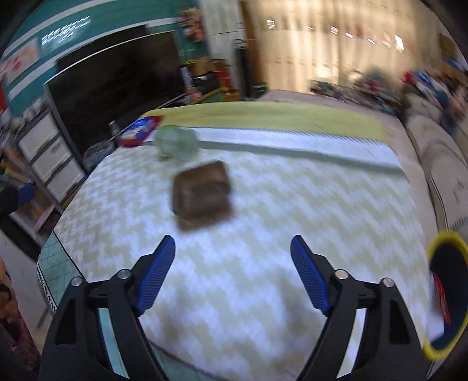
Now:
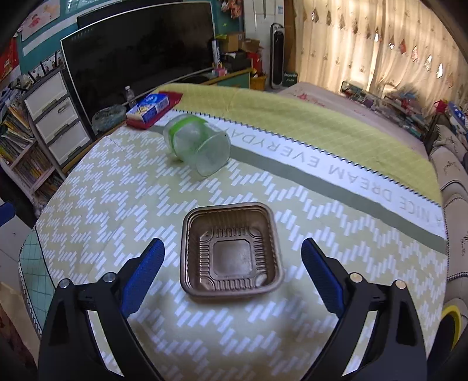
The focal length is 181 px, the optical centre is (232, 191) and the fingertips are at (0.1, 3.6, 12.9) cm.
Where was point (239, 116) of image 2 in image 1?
[216, 122]
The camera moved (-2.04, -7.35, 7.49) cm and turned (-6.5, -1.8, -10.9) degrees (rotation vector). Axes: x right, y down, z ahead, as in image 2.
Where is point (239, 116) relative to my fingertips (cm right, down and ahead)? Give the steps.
In image 1: (216, 122)
Lens distortion: too large to triangulate
Depth by eye ~ 26.5 cm
Right of the camera ~ 1.2 cm
Down from the camera ~ -11.8 cm
Offset = (right, down, depth) - fingertips = (1.2, -11.8, 26.5) - (0.1, 3.6, 12.9) = (1.1, -15.4, 13.6) cm
Would the fingertips close on that exact spot? no
